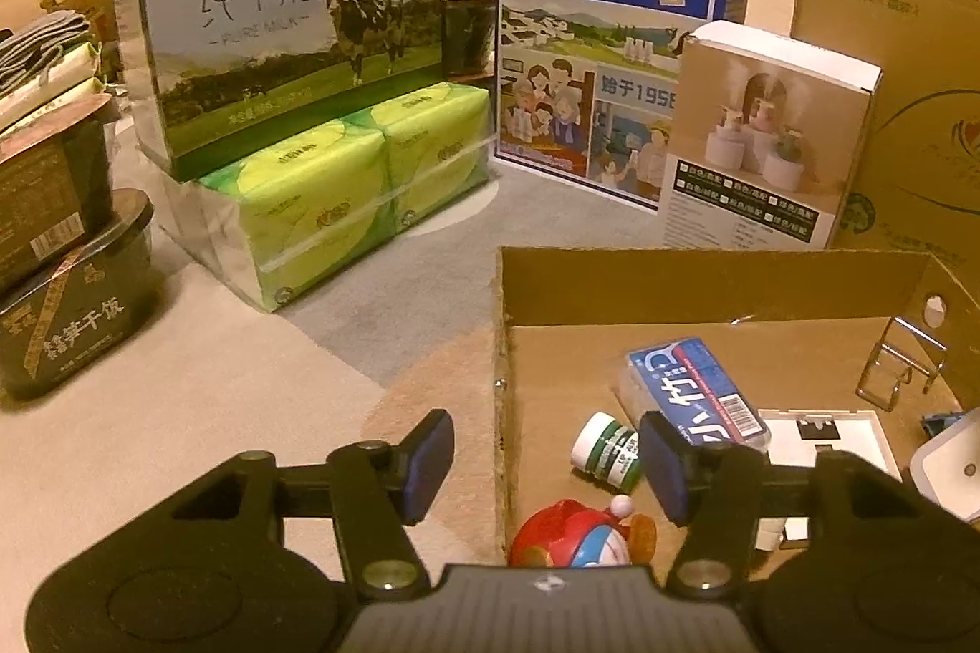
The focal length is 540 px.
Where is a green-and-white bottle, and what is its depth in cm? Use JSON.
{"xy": [607, 450], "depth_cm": 24.4}
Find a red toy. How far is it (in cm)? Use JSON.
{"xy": [577, 540], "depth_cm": 17.1}
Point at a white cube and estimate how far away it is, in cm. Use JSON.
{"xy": [971, 472], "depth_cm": 21.0}
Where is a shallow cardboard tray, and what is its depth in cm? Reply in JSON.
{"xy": [706, 286], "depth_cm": 33.9}
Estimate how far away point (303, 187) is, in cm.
32.7
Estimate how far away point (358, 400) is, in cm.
29.5
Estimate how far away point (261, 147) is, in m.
0.350
